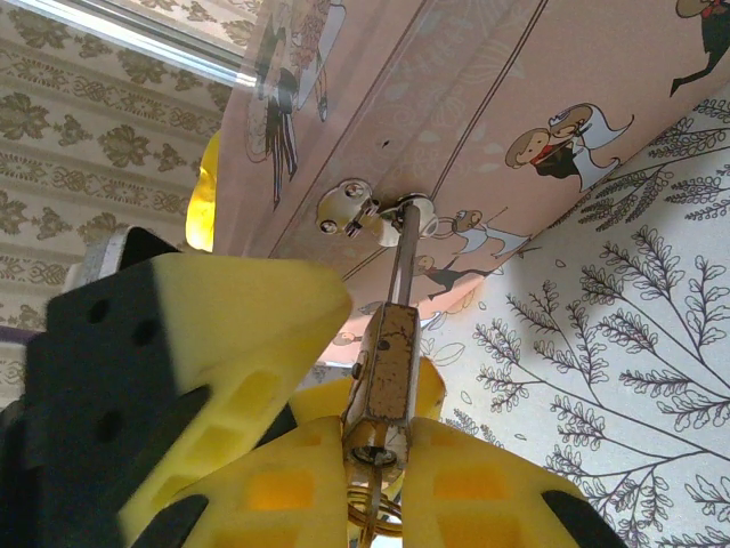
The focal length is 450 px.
(1) Compute the distance from the fingertips to the padlock at pixel (382, 365).
Solution: About 0.8 inches
(2) Relative move from jaws to the pink box at pixel (548, 69)?
Solution: Right 1.6 inches / up 2.8 inches / forward 1.7 inches
(3) Required end-effector translation to the key at pixel (373, 507)?
Solution: Left 0.0 inches / down 0.2 inches / back 0.4 inches
